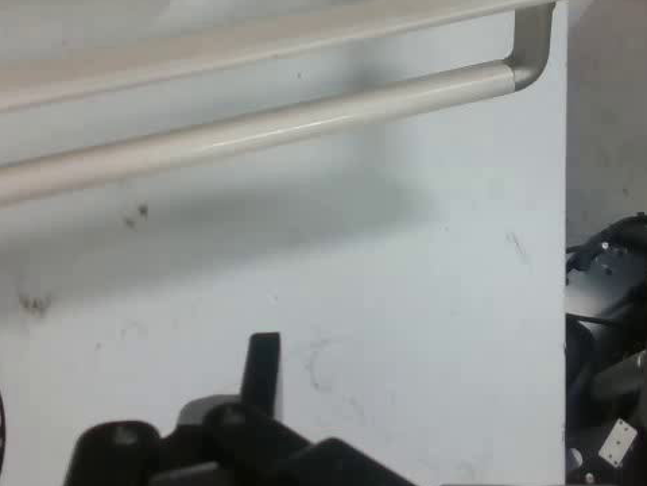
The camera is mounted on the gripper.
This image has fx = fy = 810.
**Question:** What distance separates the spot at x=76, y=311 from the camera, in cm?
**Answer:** 51.3cm

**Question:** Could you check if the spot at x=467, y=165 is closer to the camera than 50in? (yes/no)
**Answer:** yes

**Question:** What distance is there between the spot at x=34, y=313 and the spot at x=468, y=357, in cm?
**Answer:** 27.5cm

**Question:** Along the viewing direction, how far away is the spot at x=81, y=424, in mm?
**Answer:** 496mm

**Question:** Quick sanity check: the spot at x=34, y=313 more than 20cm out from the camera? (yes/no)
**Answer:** yes

